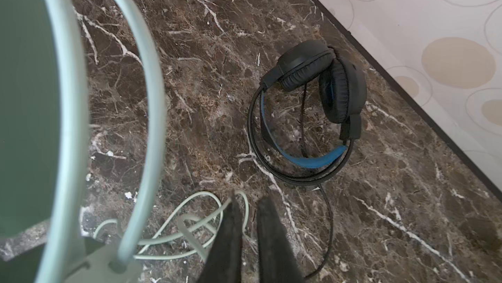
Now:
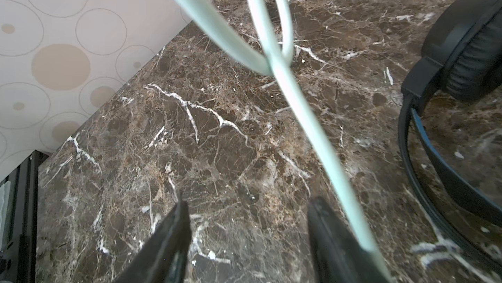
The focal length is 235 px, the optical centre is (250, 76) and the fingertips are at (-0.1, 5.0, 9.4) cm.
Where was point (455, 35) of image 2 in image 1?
[294, 63]
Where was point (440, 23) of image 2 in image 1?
[293, 52]
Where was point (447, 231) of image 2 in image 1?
[254, 149]
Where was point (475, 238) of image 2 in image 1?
[263, 153]
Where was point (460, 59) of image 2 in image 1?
[291, 76]
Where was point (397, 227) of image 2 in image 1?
[233, 145]
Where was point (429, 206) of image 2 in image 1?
[250, 137]
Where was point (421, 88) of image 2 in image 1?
[271, 81]
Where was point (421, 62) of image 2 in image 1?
[276, 68]
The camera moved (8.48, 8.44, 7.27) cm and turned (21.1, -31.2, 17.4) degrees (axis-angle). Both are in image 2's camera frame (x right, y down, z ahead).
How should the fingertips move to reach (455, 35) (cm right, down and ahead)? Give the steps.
Match in image 1: (294, 63)
Lens distortion: small
Without the rotation = (294, 63) rotated by (-21.1, 31.2, -17.4) degrees = (473, 120)
Disparity in y = 120 - 35 = 85 px
Pixels from centre = 120 - 76 = 44 px
Depth = (focal length * move down - pixels from centre * move ahead) / disparity = (235 * 8.44 - 44 * 7.27) / 85 = (1983.4 - 319.88) / 85 = 1663.52 / 85 = 19.6 cm
Right of the camera ~ 17.2 cm
Down from the camera ~ -3.2 cm
Offset = (right, down, depth) - fingertips = (17.2, -3.2, 19.6) - (-0.1, 5.0, 9.4) = (17.3, -8.2, 10.2) cm
Between the fingers? no
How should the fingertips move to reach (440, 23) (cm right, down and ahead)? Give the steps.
Match in image 1: (293, 52)
Lens distortion: small
Without the rotation = (293, 52) rotated by (-21.1, 31.2, -17.4) degrees = (462, 107)
Disparity in y = 107 - 23 = 84 px
Pixels from centre = 107 - 76 = 31 px
Depth = (focal length * move down - pixels from centre * move ahead) / disparity = (235 * 8.44 - 31 * 7.27) / 84 = (1983.4 - 225.37) / 84 = 1758.03 / 84 = 20.9 cm
Right of the camera ~ 16.9 cm
Down from the camera ~ -4.4 cm
Offset = (right, down, depth) - fingertips = (16.9, -4.4, 20.9) - (-0.1, 5.0, 9.4) = (17.0, -9.4, 11.5) cm
Between the fingers? no
